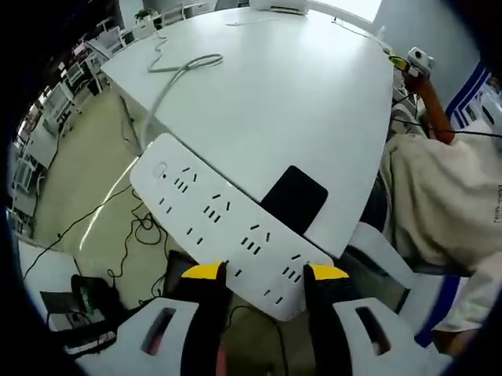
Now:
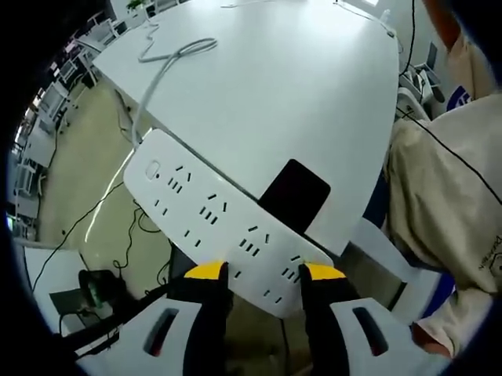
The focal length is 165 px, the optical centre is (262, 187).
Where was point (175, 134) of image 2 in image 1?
[182, 139]
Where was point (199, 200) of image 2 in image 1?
[203, 200]
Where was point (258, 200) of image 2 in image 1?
[260, 202]
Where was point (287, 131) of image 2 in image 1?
[287, 141]
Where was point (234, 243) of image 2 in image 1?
[235, 241]
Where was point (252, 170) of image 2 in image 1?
[254, 175]
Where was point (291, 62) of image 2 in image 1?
[291, 79]
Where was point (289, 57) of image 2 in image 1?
[289, 74]
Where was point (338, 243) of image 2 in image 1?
[337, 245]
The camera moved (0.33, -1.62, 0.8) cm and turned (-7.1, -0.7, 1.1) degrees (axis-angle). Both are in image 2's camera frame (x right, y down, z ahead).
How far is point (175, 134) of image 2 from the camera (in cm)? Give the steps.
In image 1: (182, 139)
Lens distortion: too large to triangulate
Estimated depth ≈ 15.5 cm
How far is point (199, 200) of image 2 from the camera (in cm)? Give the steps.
In image 1: (203, 200)
Lens distortion: small
Without the rotation = (203, 200) rotated by (7.1, 0.7, -1.1) degrees = (205, 181)
Disparity in y = 181 − 200 = -19 px
Pixels from centre = 181 − 187 = -6 px
Depth = (focal length × move down − pixels from centre × move ahead) / disparity = (165 × (-1.62) − (-6) × 0.8) / (-19) = (-267.3 − (-4.8)) / (-19) = -262.5 / (-19) = 13.8 cm
